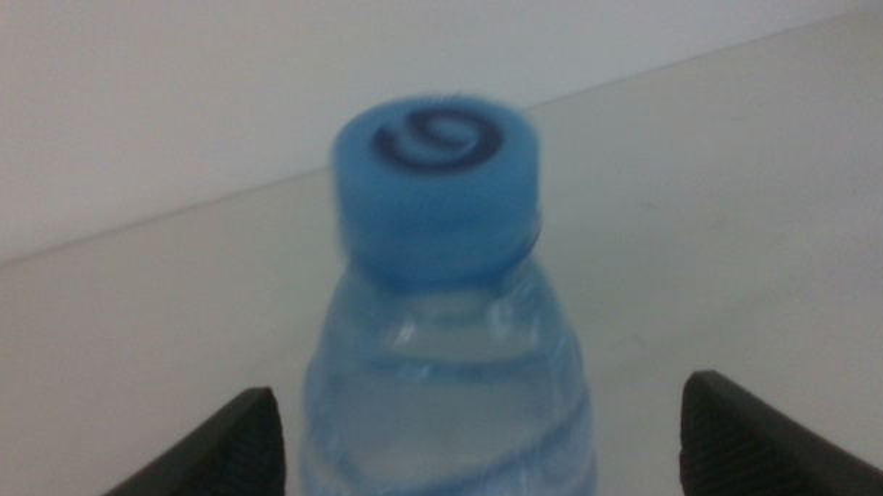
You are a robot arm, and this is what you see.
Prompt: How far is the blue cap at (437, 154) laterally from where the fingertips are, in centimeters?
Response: Around 2.1 cm left.

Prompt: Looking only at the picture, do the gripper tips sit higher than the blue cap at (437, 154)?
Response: No.

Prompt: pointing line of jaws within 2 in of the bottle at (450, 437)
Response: no

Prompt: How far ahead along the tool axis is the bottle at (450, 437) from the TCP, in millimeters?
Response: 117 mm in the pointing direction.

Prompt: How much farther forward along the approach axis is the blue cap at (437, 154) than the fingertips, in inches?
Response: Around 13.0 in forward.

